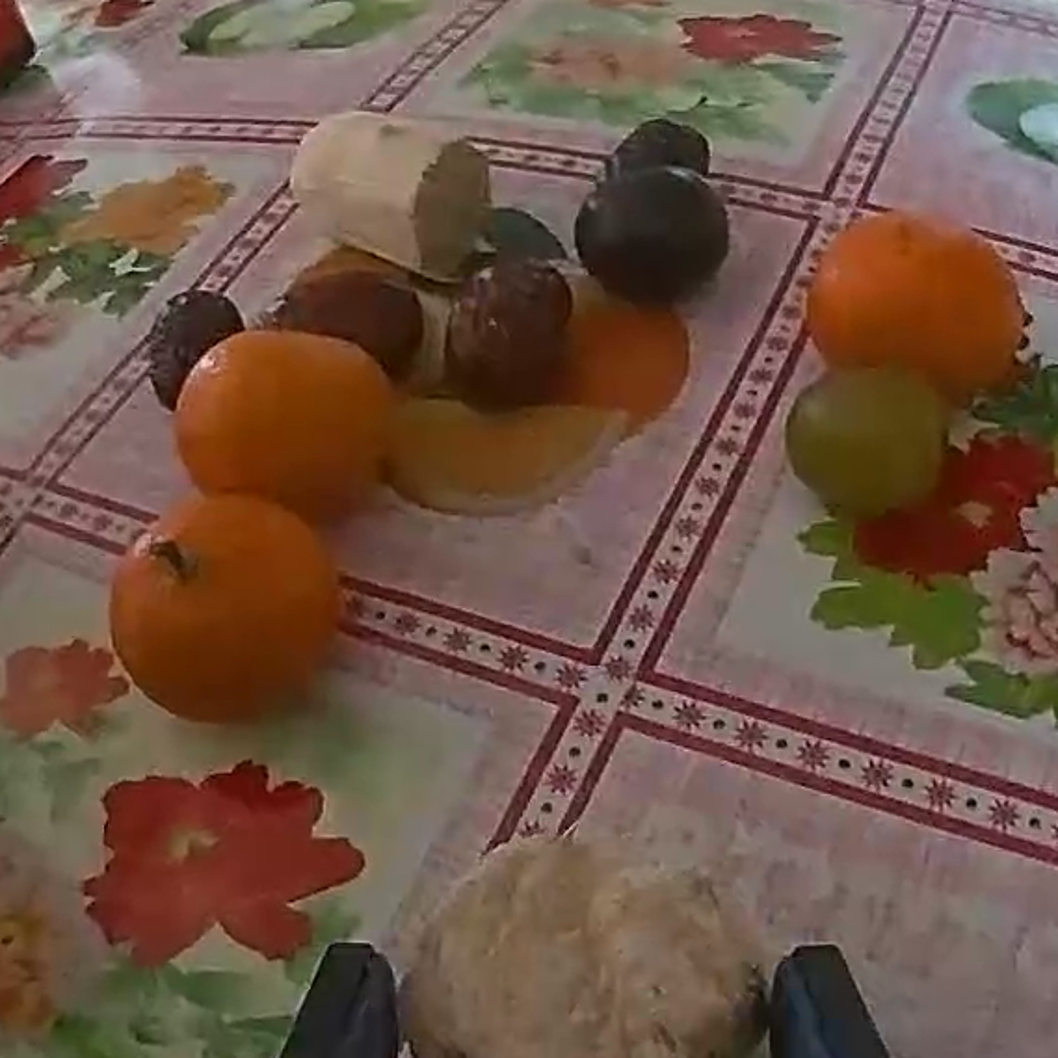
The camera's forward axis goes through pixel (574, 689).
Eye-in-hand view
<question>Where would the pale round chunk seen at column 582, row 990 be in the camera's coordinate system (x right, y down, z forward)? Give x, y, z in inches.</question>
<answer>0.0, 1.1, 4.1</answer>
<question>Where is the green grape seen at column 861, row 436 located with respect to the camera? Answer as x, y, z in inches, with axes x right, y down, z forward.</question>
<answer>1.7, -1.4, 6.5</answer>
